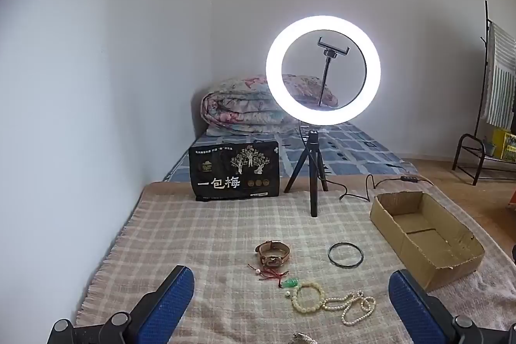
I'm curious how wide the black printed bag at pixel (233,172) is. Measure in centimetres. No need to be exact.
It's about 15 centimetres across.
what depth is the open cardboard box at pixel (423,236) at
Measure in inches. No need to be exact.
Around 19 inches.
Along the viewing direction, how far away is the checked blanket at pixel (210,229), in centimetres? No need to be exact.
It's 51 centimetres away.
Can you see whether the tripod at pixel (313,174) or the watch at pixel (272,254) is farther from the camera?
It's the tripod.
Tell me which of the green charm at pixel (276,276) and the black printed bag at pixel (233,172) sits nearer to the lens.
The closer one is the green charm.
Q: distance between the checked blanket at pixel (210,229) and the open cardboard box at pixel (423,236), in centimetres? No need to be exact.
Close to 49 centimetres.
